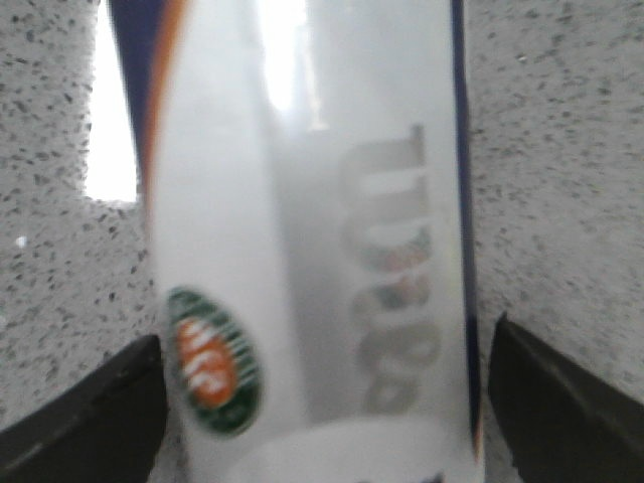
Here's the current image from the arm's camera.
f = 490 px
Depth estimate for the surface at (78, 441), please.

About 7.8 cm from the camera.

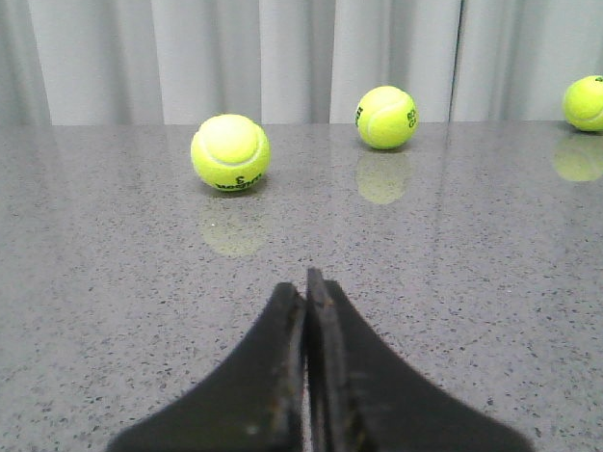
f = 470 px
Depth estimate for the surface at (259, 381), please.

About 7.5 cm from the camera.

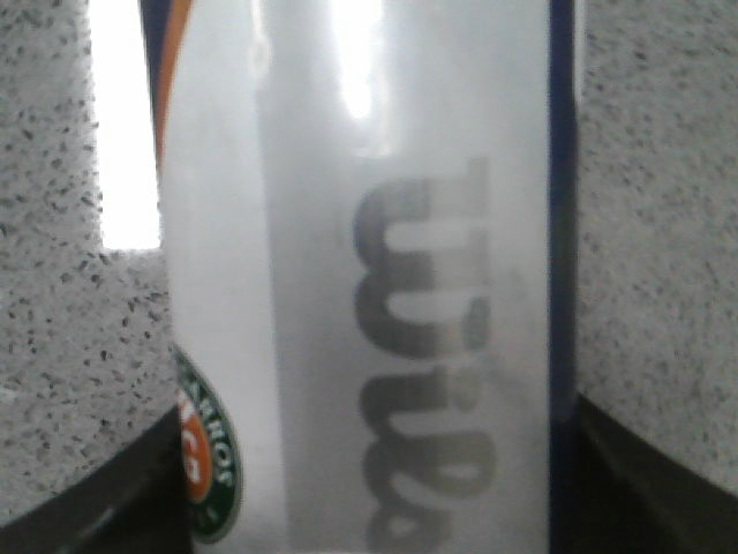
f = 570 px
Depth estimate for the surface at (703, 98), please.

About 17.0 cm from the camera.

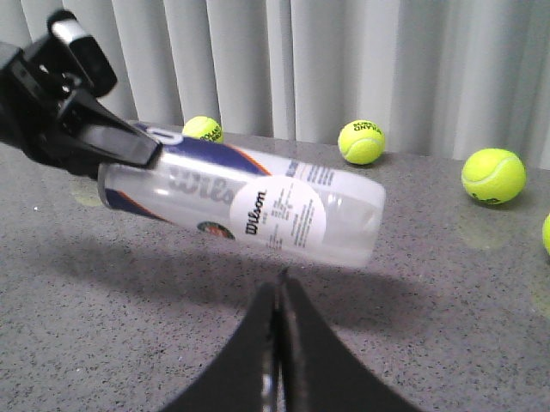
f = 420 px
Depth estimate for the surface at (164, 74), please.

About 86.9 cm from the camera.

